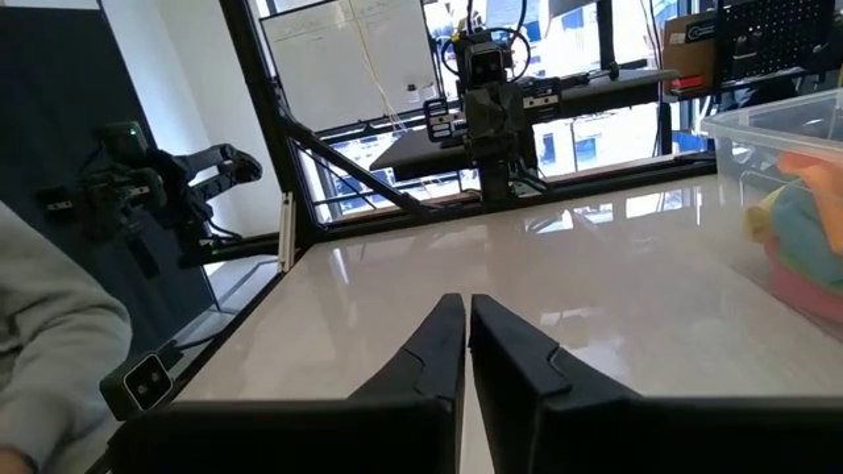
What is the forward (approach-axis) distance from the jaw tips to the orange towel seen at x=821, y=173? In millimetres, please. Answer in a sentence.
Along the gripper's pointing direction, the orange towel seen at x=821, y=173 lies ahead of the fingertips by 195 mm.
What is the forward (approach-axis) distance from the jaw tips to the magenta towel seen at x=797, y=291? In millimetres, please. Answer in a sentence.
Along the gripper's pointing direction, the magenta towel seen at x=797, y=291 lies ahead of the fingertips by 212 mm.
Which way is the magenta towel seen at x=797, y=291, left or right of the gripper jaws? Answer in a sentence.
To reach the magenta towel seen at x=797, y=291, the hand has to go right.
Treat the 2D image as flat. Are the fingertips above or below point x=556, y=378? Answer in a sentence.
In the 2D image, the fingertips are above point x=556, y=378.
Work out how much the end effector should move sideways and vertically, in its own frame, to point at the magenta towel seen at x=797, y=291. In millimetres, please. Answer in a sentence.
To line the gripper up with the magenta towel seen at x=797, y=291 in its own frame, it should move 290 mm to the right and 105 mm down.
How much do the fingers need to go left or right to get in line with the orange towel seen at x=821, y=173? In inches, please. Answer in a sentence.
The side offset from the fingertips to the orange towel seen at x=821, y=173 works out to 10.3 in to the right.
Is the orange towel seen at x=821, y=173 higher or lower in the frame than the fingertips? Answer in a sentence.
The orange towel seen at x=821, y=173 is higher in the frame.
